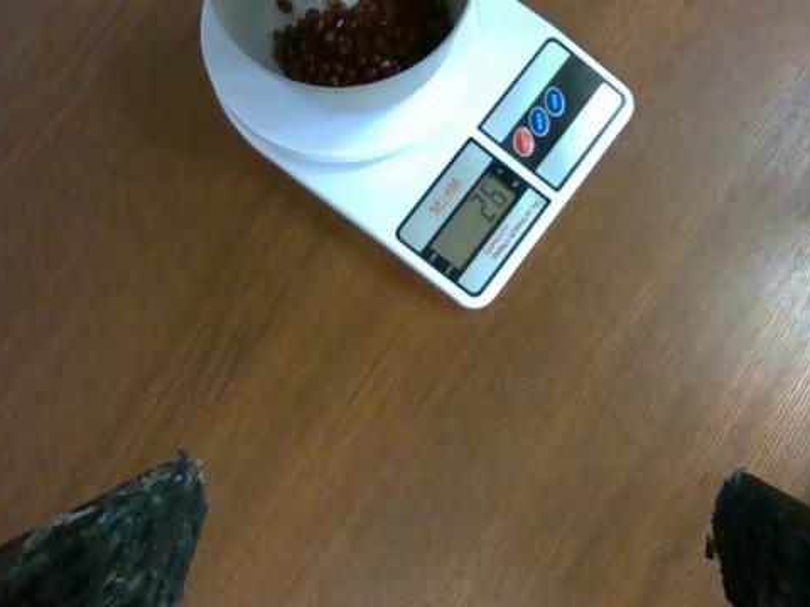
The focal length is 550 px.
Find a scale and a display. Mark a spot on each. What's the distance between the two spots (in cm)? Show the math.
Scale: pixel (451, 167), depth ≈ 29.2 cm
Display: pixel (485, 208), depth ≈ 29.4 cm
Difference across the image ≈ 2.8 cm
Depth difference = 29.4 - 29.2 = 0.2 cm
Total distance = √(difference across the image² + depth difference²) = √(2.8² + 0.2²) = 2.8 cm
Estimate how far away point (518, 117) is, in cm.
29.8
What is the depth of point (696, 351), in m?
0.305
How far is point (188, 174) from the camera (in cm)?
31.2
